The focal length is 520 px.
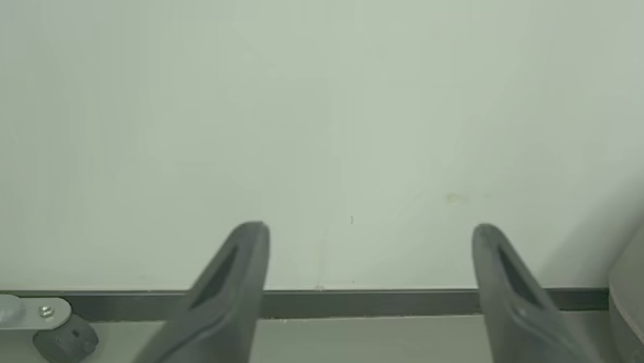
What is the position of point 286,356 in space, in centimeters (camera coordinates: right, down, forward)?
(-4.4, 22.2, 63.6)

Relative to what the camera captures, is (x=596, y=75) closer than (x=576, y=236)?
Yes

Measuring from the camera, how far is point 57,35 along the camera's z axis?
461 mm

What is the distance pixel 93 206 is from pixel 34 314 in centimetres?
14.0

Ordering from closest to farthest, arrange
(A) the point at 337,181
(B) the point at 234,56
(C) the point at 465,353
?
(B) the point at 234,56
(A) the point at 337,181
(C) the point at 465,353

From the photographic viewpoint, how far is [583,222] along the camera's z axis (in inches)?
26.38

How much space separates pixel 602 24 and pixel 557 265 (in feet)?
1.15

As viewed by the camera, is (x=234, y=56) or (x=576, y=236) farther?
(x=576, y=236)

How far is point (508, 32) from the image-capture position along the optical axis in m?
0.51

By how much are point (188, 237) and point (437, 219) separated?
11.77 inches

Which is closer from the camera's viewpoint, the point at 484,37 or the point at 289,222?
the point at 484,37

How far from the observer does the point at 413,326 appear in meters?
0.70

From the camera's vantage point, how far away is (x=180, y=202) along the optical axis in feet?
1.87

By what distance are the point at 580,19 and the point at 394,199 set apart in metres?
0.27

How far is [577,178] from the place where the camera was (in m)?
0.62

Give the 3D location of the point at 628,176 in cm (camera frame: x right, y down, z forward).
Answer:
(39.7, -0.8, 63.1)

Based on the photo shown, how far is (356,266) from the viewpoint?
2.160ft

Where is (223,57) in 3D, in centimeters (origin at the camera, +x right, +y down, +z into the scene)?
(-8.9, -11.3, 48.9)

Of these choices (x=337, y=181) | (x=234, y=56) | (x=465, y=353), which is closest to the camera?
(x=234, y=56)

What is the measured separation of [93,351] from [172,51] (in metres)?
0.37

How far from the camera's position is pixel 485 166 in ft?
1.95

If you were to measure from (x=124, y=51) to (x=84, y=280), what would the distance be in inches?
11.33

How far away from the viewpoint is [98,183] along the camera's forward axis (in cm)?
54.4
